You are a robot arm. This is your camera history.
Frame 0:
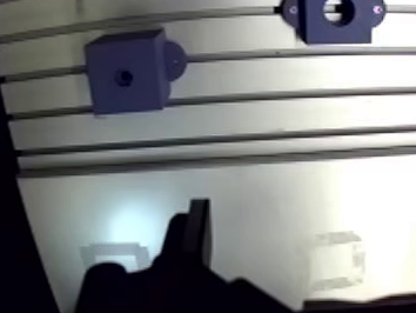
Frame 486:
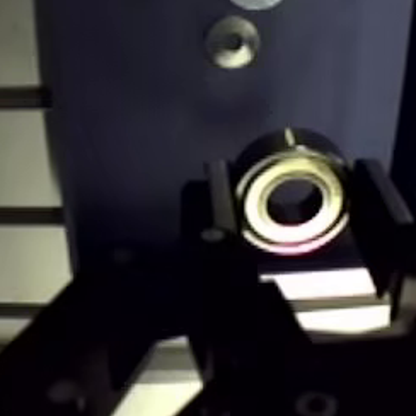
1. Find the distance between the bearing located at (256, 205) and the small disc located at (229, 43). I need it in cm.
~6.2 centimetres
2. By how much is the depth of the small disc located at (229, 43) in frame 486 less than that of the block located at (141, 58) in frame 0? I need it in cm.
21.7 centimetres
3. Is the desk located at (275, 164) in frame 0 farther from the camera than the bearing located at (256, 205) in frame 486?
yep
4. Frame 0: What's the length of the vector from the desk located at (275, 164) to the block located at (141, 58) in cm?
~20.9 centimetres
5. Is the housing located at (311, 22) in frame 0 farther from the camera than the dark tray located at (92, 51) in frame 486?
yep
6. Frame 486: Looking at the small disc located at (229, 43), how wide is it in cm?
~1.7 centimetres
